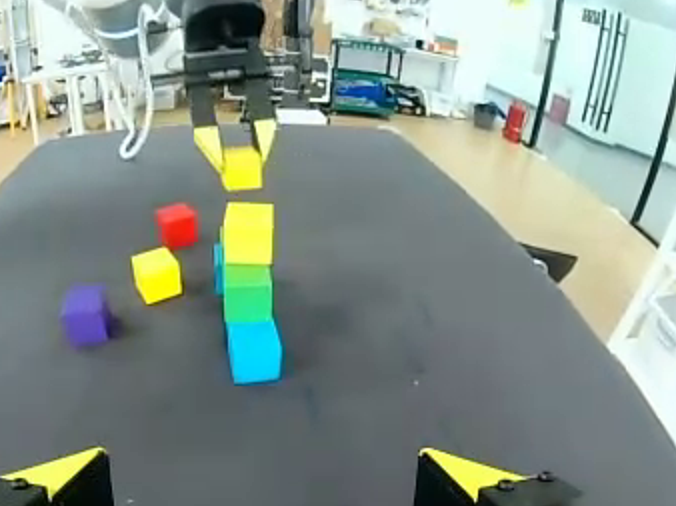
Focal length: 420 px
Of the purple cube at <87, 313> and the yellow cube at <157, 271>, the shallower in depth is the purple cube.
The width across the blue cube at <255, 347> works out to 1.3 in.
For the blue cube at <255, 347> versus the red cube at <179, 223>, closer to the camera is the blue cube.
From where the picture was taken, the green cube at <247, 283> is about 10.3 in away.
